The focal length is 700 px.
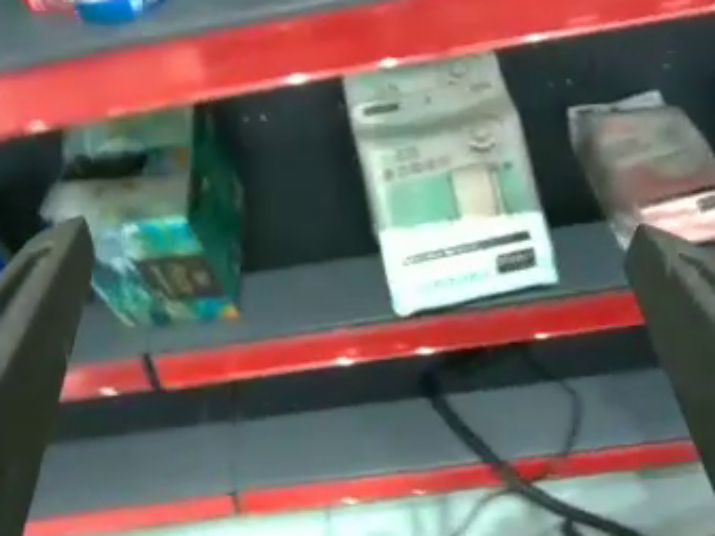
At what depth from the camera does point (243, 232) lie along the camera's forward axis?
0.807 metres

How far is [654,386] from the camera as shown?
1.036 m

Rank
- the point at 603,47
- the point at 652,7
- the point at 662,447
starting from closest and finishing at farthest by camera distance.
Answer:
1. the point at 652,7
2. the point at 603,47
3. the point at 662,447

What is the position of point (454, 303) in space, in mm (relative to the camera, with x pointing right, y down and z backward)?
(99, 36, -718)

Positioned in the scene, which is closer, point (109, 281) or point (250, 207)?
point (109, 281)

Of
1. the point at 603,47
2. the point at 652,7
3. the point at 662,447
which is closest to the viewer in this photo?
the point at 652,7

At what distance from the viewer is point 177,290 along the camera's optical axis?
2.285 ft

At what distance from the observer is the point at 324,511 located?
43.74 inches

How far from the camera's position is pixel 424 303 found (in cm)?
70.9

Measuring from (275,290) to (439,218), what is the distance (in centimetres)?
19.4

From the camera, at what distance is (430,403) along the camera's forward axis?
1044mm

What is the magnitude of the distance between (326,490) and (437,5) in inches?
29.66

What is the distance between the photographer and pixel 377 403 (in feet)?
3.445

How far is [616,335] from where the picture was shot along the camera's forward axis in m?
1.078

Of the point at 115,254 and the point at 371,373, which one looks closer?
the point at 115,254

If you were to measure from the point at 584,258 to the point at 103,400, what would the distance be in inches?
29.67

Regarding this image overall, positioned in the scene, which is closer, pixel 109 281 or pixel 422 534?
pixel 109 281

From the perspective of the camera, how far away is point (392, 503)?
43.64 inches

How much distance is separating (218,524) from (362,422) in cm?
30.4

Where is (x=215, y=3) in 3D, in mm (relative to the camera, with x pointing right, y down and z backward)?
(-88, -166, -436)

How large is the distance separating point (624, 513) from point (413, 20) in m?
0.920

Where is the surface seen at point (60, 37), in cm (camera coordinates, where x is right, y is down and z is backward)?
(-19.0, -14.8, -43.8)

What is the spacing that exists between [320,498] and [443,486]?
0.586 ft
